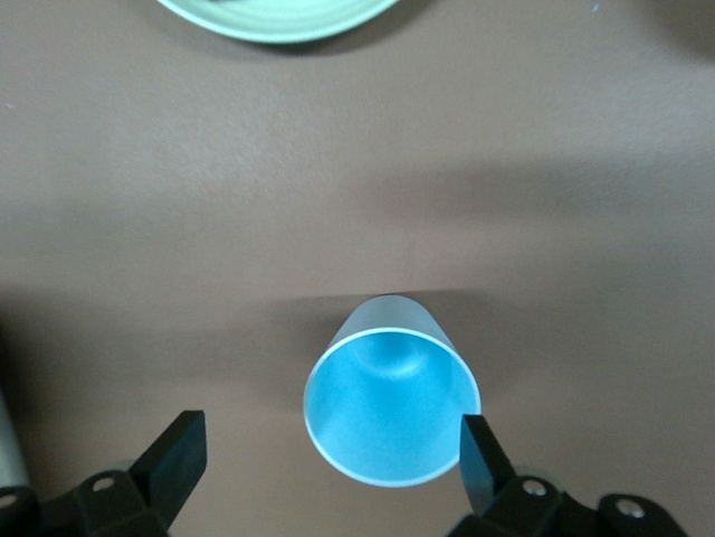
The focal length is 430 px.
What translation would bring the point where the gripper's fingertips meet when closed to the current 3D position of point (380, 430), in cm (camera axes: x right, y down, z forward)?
(2.1, 2.2, 6.7)

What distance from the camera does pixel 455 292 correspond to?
25.6 centimetres

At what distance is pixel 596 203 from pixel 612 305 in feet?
0.20

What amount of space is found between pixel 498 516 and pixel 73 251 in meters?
0.28

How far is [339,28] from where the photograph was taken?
19.9 cm

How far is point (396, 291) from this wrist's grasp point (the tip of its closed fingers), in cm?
11.1

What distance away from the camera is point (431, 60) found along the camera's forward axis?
0.740 ft

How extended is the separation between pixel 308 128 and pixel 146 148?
0.309 feet

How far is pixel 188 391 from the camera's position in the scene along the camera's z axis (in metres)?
0.28

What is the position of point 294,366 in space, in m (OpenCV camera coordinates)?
(-0.042, 0.059, 0.274)

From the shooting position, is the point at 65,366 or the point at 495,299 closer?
the point at 495,299

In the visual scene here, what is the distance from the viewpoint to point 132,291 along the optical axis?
0.878 feet

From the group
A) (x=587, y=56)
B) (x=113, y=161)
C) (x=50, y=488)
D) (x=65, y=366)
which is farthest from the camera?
(x=50, y=488)

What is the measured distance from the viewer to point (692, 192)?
23.5 centimetres

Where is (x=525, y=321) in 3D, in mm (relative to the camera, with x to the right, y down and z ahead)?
(98, 29, 258)

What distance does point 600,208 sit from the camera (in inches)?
9.43

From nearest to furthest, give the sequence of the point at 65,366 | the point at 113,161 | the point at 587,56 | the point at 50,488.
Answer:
the point at 587,56 → the point at 113,161 → the point at 65,366 → the point at 50,488

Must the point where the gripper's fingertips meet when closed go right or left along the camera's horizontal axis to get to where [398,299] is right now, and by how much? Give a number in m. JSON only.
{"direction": "right", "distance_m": 0.032}

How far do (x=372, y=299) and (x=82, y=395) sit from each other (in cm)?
20.7

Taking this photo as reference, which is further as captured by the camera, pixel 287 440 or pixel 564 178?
pixel 287 440

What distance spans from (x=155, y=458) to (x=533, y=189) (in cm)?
21.7

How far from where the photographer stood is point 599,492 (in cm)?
28.5

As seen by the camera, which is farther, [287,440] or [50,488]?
[50,488]

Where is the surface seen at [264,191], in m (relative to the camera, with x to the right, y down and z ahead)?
(-0.055, -0.047, 0.248)

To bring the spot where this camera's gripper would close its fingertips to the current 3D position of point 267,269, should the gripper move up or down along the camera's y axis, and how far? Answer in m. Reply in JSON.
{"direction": "up", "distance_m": 0.065}

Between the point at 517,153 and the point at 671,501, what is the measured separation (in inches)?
9.86

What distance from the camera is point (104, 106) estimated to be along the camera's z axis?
0.24 metres
